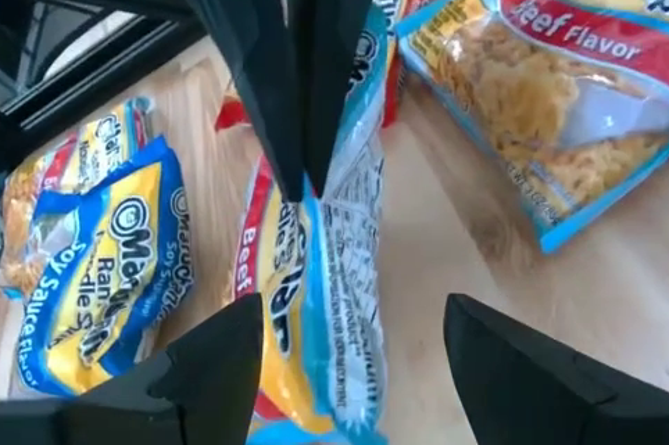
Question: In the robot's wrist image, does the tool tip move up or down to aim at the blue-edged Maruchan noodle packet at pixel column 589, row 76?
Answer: up

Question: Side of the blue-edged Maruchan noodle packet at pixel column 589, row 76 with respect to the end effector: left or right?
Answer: right

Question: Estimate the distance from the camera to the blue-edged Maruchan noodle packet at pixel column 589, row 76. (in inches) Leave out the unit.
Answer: 6

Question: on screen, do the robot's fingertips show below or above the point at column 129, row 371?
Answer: above

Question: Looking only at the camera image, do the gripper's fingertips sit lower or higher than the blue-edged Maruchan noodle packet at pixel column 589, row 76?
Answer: lower

